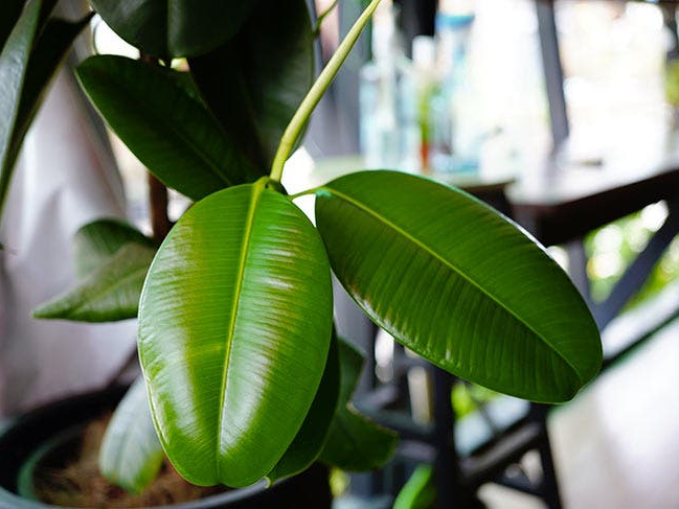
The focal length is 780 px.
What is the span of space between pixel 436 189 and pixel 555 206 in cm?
100

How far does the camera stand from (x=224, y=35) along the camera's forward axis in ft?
1.96

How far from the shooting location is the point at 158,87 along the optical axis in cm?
67

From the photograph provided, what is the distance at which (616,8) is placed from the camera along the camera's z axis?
3692 millimetres

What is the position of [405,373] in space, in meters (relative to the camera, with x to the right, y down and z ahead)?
(0.18, 0.33, 2.15)

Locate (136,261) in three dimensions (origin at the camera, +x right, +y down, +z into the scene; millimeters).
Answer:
(-194, 7, 743)

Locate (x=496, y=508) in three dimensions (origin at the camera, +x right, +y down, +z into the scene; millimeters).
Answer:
(423, 686, 2110)

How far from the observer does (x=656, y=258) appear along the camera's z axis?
275 cm

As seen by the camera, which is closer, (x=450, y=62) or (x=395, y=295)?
(x=395, y=295)

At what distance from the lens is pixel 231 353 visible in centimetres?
47

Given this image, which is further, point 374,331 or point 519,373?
point 374,331

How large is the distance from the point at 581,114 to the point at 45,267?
3110 mm

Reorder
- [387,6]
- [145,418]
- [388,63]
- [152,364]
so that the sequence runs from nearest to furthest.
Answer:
1. [152,364]
2. [145,418]
3. [388,63]
4. [387,6]

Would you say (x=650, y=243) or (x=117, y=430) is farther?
(x=650, y=243)

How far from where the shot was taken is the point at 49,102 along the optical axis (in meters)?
1.19

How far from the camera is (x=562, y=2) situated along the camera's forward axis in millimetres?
3442

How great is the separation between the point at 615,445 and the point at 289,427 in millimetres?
2308

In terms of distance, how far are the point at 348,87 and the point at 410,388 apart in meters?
0.94

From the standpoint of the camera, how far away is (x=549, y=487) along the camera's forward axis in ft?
5.61

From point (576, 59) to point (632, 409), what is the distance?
5.48ft

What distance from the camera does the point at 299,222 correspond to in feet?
1.70

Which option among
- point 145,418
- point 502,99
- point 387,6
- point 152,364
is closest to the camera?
point 152,364

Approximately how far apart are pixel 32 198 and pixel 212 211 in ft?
2.59
